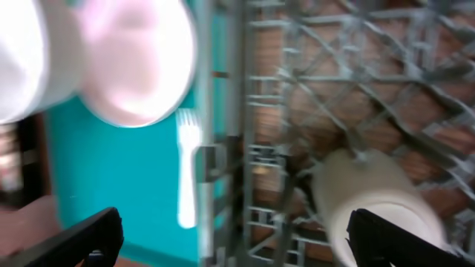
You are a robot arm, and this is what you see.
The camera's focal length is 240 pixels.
Input: Looking at the image, does the fork at column 190, row 134 sit to the right of the end effector? Write 1 for yes and 0 for no.
Output: 0
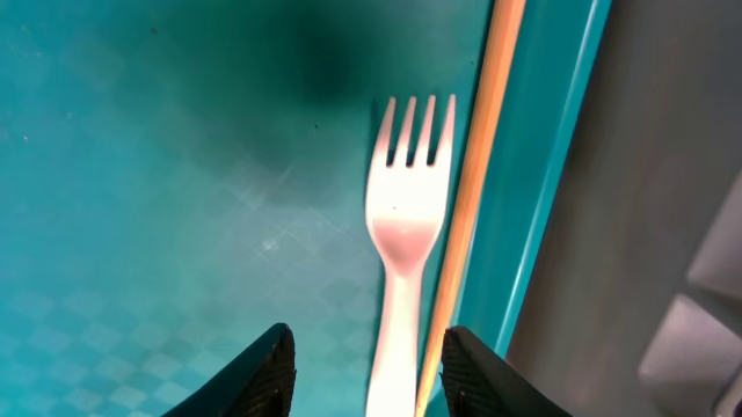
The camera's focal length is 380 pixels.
Input: Looking at the image, does the teal tray at column 191, row 108 sit to the right of the end effector? Write 1 for yes and 0 for no.
Output: 0
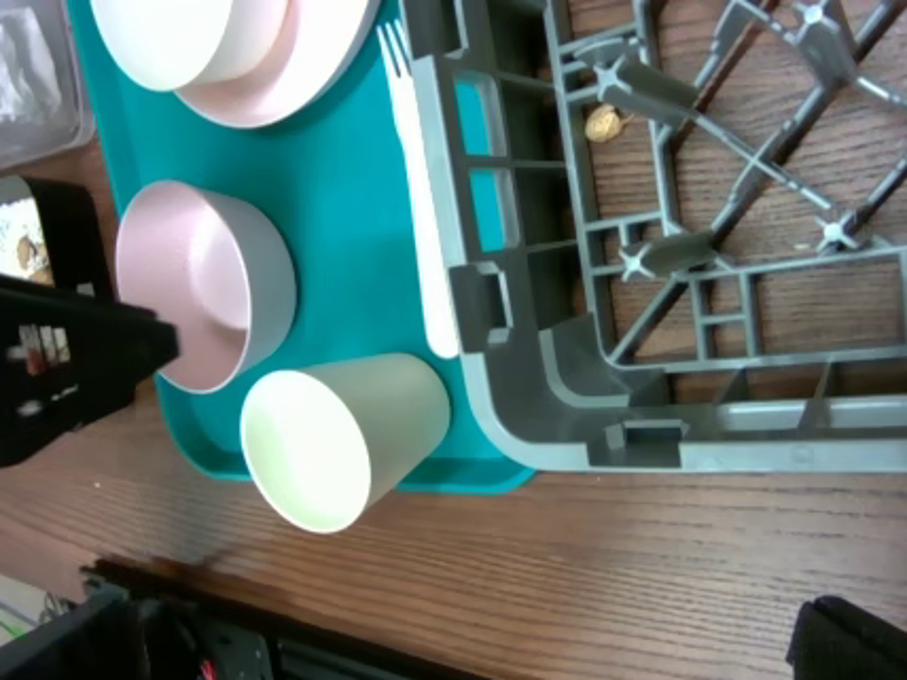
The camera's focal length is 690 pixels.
Input: Looking at the image, does the small white cup at column 344, row 422 sit to the right of the end effector? Write 1 for yes and 0 for no.
Output: 0
